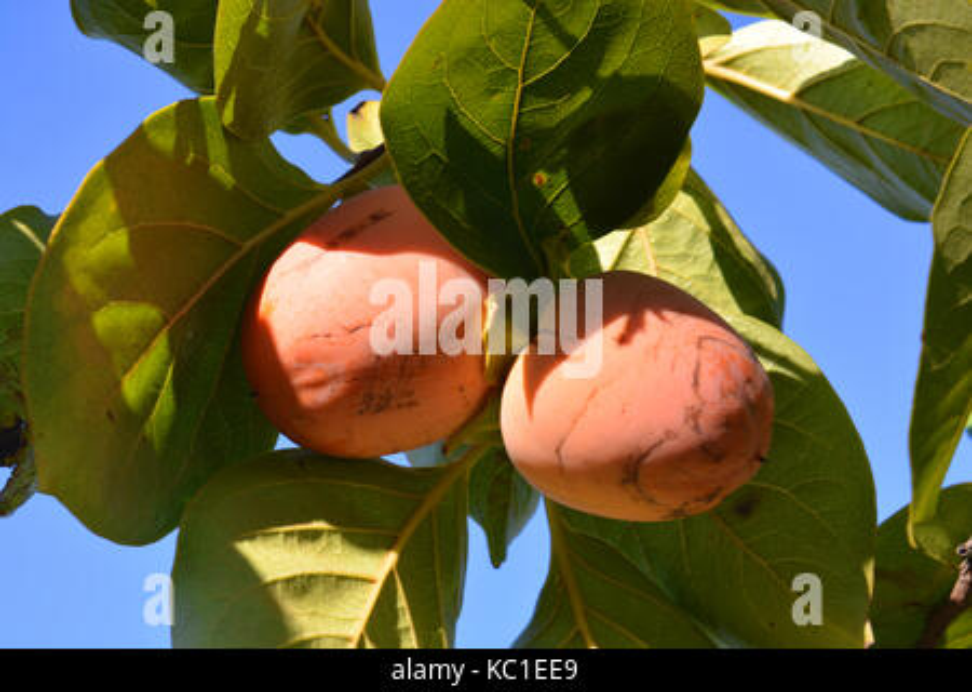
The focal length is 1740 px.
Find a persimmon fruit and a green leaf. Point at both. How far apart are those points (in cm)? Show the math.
Persimmon fruit: pixel (338, 336), depth: about 43.3 cm
Green leaf: pixel (154, 318), depth: about 44.8 cm
Difference in the image plane: about 4.9 cm
Depth difference = 44.8 - 43.3 = 1.5 cm
Total distance = sqrt(difference in the image plane^2 + depth difference^2) = sqrt(4.9^2 + 1.5^2) = 5.1 cm
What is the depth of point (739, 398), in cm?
42.2
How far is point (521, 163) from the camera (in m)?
0.43
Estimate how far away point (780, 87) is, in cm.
56.8
